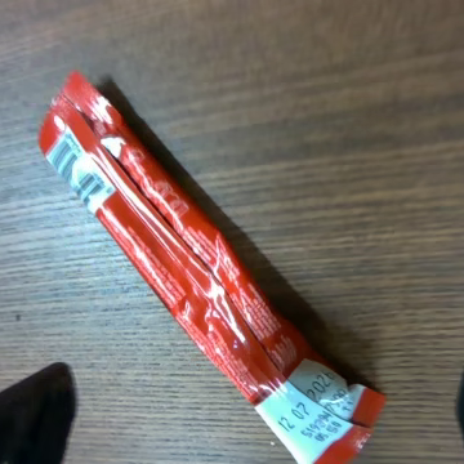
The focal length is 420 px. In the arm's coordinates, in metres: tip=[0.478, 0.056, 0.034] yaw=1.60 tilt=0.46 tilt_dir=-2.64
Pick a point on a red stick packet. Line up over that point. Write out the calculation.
Red stick packet: pixel (317, 411)
Where the gripper would land: (290, 344)
Error right in the image ~ 0.008 m
Error up in the image ~ -0.018 m
Image right, in the arm's axes = (cos(yaw), sin(yaw)) = (cos(1.60), sin(1.60)) = (-0.029, 1.000)
Image up, in the arm's axes = (-sin(yaw), cos(yaw)) = (-1.000, -0.029)
Move = error right * image right + error up * image up = 0.008 * (-0.029, 1.000) + (-0.018) * (-1.000, -0.029) = (0.018, 0.009) m
Target = tip + move = (0.478, 0.056) + (0.018, 0.009) = (0.496, 0.065) m
Distance to move = sqrt(0.018**2 + 0.009**2) = 0.02012 m
Lined up before the move (within 0.02 m)? 0.02012 >= 0.02, so no
